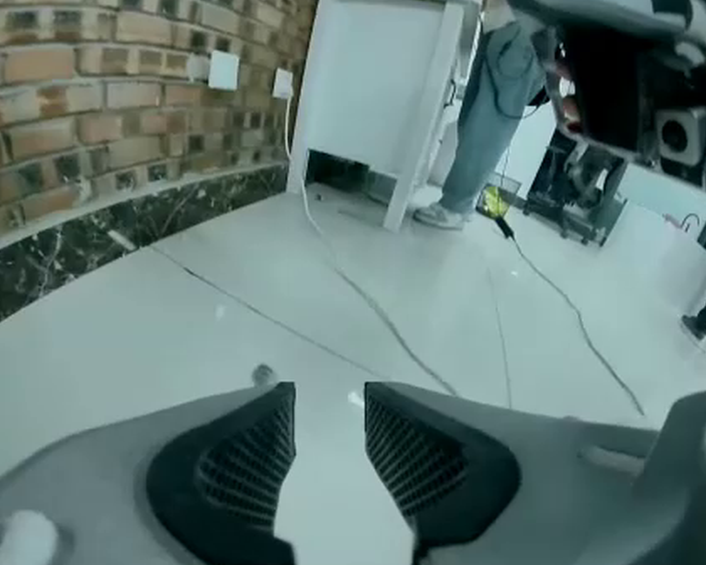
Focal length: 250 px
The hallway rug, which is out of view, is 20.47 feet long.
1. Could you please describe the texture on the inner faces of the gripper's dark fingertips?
A ridged, grid-like texture
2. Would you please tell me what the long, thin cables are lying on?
The shiny white floor
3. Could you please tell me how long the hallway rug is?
20.47 feet
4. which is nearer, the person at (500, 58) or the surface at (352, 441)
It's the surface at (352, 441).
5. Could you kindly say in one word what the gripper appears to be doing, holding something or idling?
Idling
